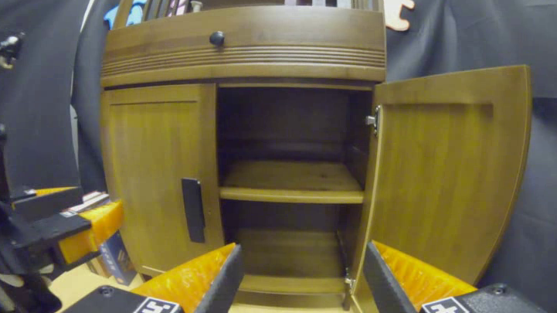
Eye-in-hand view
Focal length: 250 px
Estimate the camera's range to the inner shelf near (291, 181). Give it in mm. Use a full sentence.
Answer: The distance between the lens and the inner shelf near (291, 181) is 514 mm.
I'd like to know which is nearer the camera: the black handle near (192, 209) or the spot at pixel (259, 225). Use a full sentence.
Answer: Between the black handle near (192, 209) and the spot at pixel (259, 225), the lens is nearest to the black handle near (192, 209).
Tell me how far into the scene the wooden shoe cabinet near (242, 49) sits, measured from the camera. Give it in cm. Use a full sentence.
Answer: The distance from the camera to the wooden shoe cabinet near (242, 49) is 38.2 cm.
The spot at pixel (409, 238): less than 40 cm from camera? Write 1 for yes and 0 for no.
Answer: 1
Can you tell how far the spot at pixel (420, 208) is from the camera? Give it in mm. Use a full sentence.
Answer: Seen from the camera, the spot at pixel (420, 208) lies at a depth of 256 mm.
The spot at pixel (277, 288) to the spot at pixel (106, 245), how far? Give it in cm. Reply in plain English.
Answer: Straight-line distance, the spot at pixel (277, 288) to the spot at pixel (106, 245): 47.3 cm.
